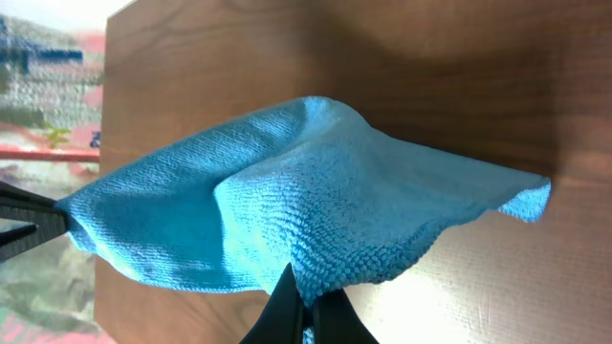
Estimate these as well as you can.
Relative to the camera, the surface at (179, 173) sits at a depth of 21.5 cm.
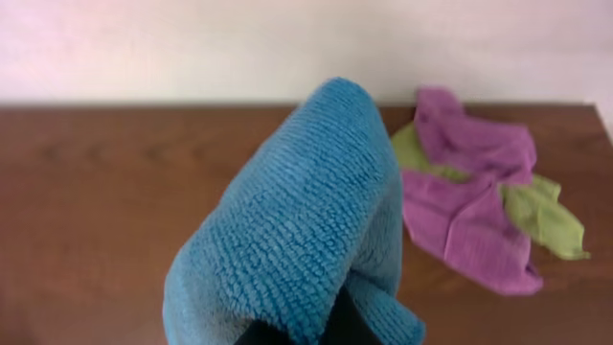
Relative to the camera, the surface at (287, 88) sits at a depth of 59.3 cm.
